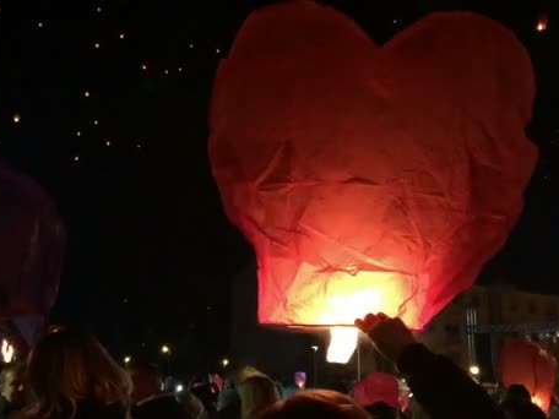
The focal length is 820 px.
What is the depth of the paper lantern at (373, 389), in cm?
585.5
